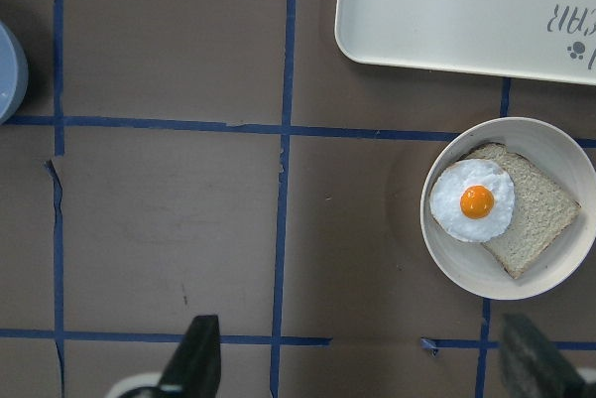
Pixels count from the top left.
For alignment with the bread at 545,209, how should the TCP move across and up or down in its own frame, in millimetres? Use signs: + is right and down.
+235, +32
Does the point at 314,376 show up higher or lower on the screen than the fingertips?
lower
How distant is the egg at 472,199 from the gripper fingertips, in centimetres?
35.6
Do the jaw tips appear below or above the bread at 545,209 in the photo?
below
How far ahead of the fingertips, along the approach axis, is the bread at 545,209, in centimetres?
34.0
